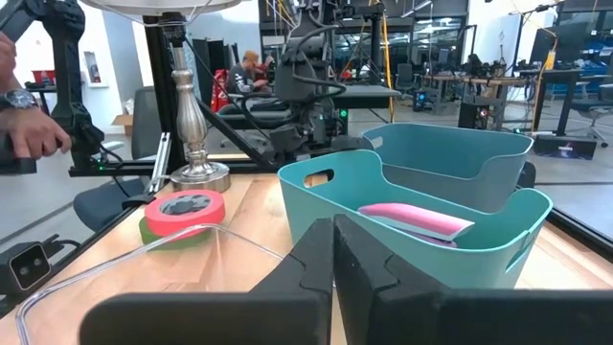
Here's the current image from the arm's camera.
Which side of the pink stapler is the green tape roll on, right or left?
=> Left.
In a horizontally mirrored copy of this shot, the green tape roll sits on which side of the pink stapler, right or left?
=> Right.
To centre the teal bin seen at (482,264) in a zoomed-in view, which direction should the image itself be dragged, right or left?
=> Left.
